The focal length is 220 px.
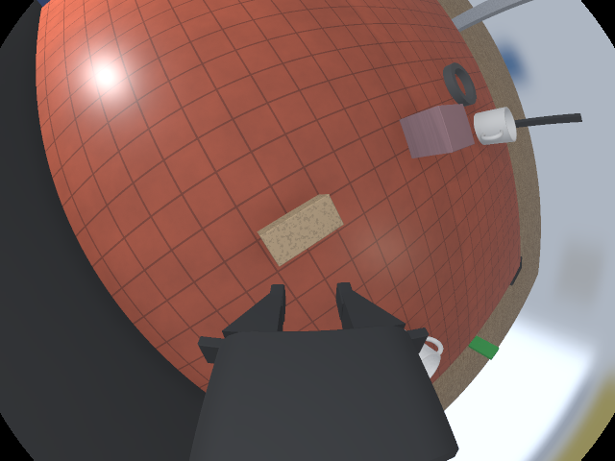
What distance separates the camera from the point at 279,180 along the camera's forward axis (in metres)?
0.262

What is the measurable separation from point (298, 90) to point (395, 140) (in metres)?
0.165

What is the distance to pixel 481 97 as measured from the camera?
391mm

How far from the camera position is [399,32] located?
0.288 meters

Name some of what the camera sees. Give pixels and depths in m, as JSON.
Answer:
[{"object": "box", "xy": [301, 228], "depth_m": 0.244}, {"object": "mug", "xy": [495, 126], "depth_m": 0.328}]

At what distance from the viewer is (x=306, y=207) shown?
0.799ft

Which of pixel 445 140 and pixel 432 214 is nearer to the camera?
pixel 445 140

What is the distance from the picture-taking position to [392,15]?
0.913 ft

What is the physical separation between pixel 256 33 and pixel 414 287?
48.6 cm

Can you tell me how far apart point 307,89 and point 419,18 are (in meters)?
0.403

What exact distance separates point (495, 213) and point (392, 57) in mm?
469

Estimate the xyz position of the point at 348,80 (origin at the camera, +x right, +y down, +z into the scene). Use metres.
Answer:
(0.060, -0.220, 0.271)

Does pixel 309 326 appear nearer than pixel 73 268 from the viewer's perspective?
No

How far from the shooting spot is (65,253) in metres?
0.150

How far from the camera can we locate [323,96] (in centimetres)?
26.3

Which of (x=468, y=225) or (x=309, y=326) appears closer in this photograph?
(x=309, y=326)

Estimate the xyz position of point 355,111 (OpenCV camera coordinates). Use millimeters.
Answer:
(68, -169, 281)

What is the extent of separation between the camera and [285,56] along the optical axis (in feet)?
0.781
